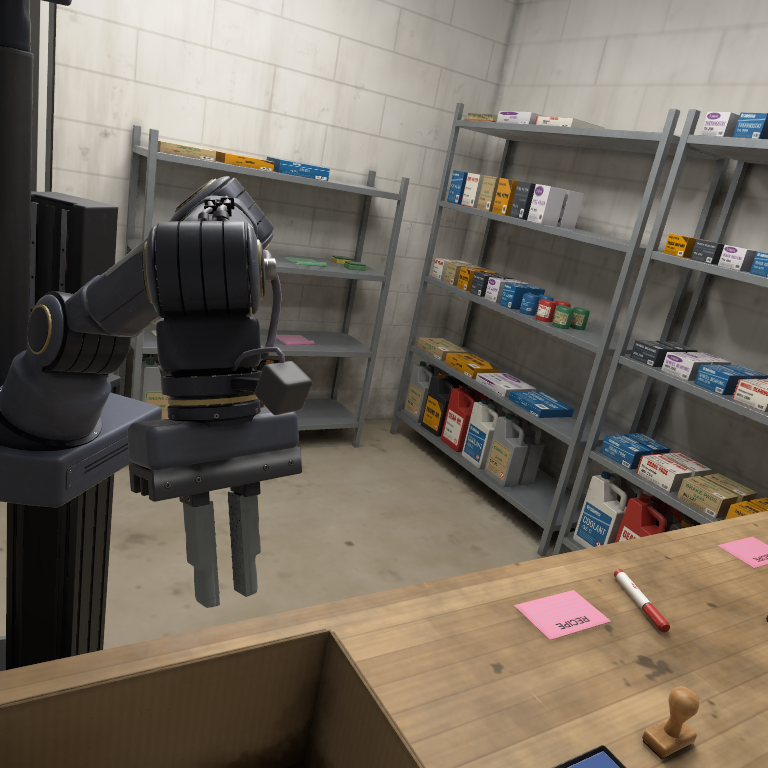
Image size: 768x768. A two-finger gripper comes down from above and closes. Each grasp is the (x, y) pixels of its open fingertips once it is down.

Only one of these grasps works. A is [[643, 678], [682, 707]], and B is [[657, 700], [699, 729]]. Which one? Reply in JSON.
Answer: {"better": "B", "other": "finger_hits_object"}

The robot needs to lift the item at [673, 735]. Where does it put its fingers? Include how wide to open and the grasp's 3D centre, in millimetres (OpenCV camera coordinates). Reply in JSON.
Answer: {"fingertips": [[662, 696], [700, 730]], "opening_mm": 51, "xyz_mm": [338, 376, 745]}

